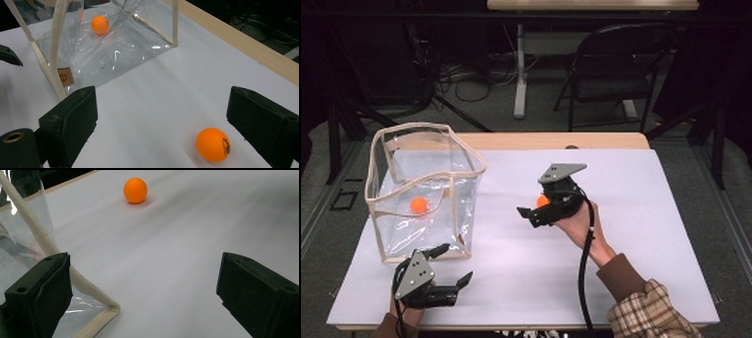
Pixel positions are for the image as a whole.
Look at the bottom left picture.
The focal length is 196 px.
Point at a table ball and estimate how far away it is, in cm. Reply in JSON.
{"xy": [135, 190], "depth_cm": 31.4}
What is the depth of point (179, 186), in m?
0.377
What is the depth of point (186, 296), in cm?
17.9
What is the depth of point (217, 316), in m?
0.160
